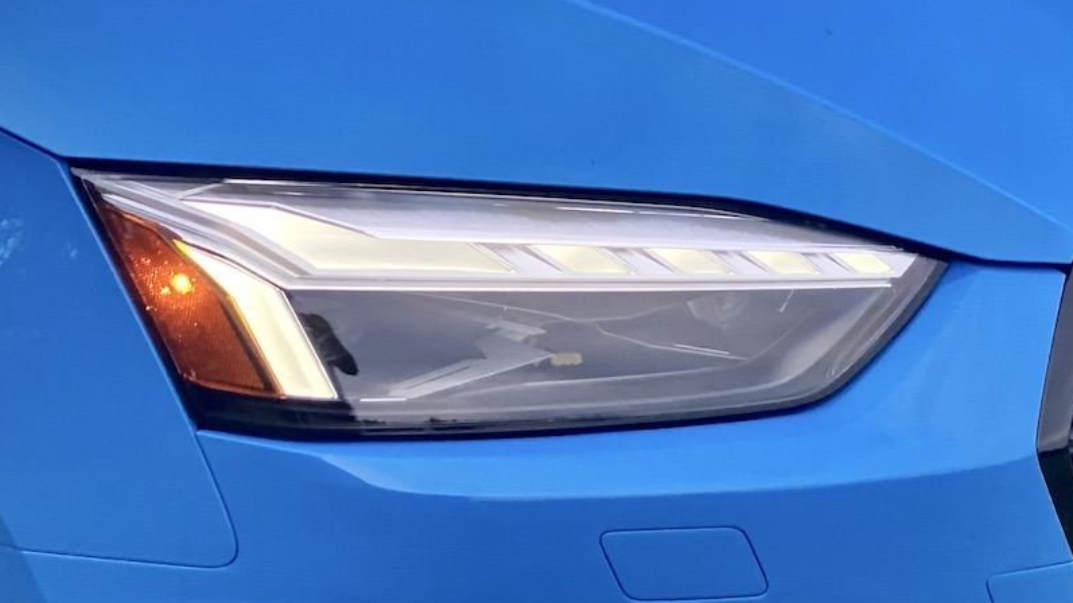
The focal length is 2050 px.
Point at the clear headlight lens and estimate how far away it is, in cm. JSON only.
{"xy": [492, 306], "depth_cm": 146.5}
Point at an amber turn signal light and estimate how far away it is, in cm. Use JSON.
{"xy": [185, 308], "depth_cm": 142.3}
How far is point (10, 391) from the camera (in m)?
1.436
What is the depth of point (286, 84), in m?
1.436
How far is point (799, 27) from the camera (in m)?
1.545
